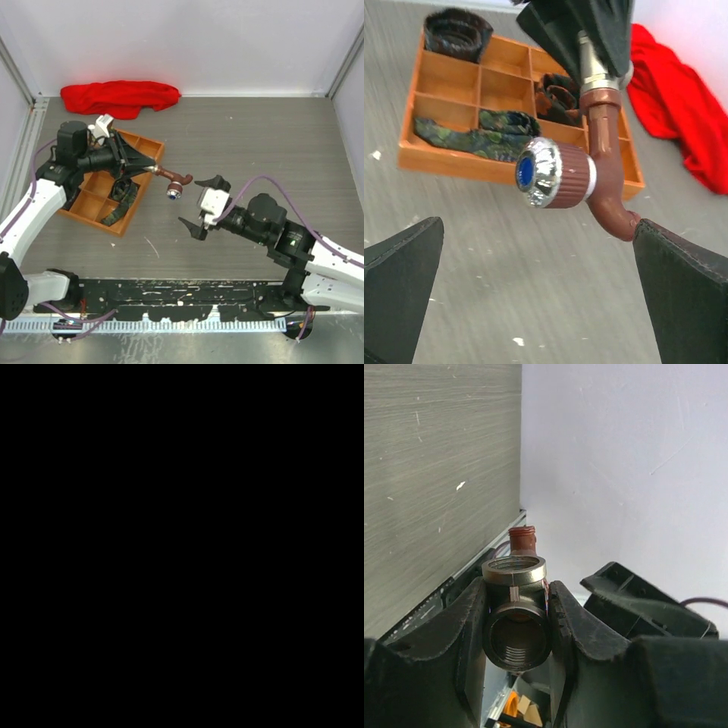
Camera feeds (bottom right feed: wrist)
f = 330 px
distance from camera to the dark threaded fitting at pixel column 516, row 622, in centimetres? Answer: Maybe 12.3 cm.
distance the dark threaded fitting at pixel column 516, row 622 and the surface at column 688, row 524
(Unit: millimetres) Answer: Roughly 736 mm.
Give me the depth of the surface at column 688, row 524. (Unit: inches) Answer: Around 30.5 in.
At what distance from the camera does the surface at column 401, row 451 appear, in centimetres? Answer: I'd say 39.7 cm.
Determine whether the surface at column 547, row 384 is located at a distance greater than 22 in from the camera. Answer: yes
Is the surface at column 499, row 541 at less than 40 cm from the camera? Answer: no
